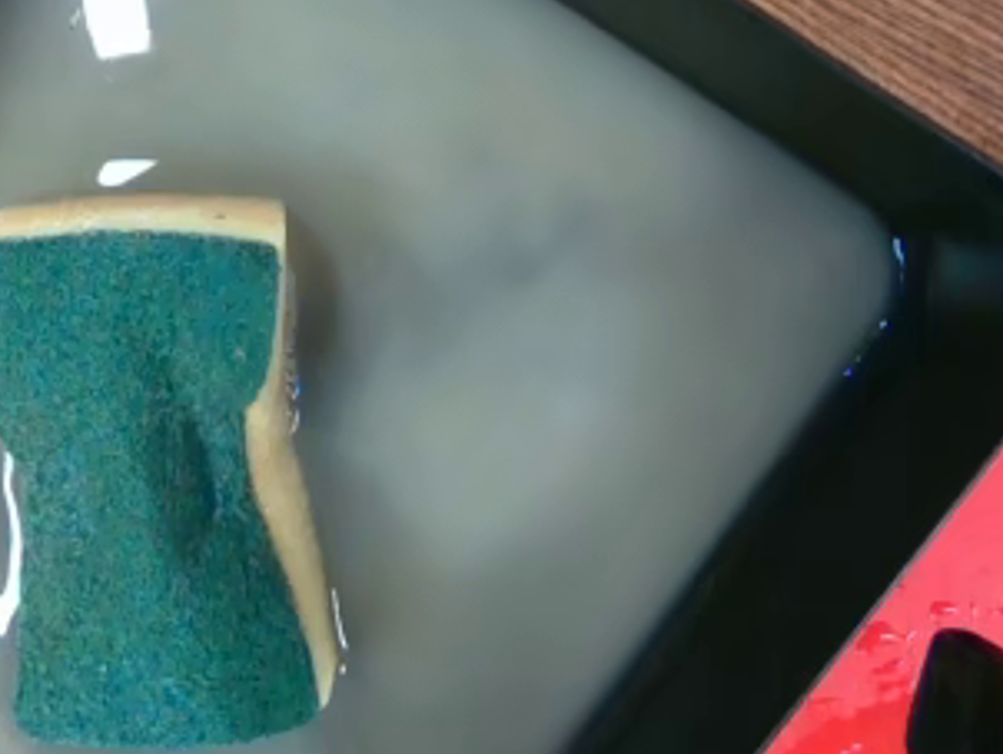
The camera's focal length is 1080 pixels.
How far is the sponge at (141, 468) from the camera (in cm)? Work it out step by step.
True size ≈ 9.1 cm
Edge pixels: (109, 199), (176, 746)
Apparent size = √((176 - 109)² + (746 - 199)²) = 551 px
Depth = focal length · true size / apparent size = 1080 · 9.1 / 551 = 17.8 cm
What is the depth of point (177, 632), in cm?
17.3
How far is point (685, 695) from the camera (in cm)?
19.9
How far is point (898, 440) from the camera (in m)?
0.184
